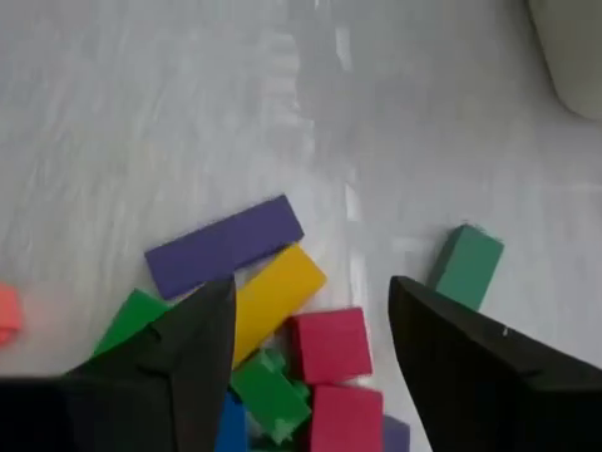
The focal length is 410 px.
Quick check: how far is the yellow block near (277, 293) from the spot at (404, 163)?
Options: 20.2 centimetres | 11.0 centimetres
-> 11.0 centimetres
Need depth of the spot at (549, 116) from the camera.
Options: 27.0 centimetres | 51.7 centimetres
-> 27.0 centimetres
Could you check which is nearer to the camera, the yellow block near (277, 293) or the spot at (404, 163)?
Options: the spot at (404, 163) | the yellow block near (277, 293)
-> the yellow block near (277, 293)
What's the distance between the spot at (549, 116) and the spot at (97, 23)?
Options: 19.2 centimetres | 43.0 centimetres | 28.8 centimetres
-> 28.8 centimetres
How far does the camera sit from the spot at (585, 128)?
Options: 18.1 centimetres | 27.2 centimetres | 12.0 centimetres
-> 27.2 centimetres
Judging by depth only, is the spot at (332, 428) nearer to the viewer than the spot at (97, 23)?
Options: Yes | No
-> Yes
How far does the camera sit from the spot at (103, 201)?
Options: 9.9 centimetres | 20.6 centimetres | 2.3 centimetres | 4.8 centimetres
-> 20.6 centimetres
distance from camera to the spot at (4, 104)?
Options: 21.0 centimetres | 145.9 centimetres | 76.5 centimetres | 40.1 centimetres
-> 21.0 centimetres
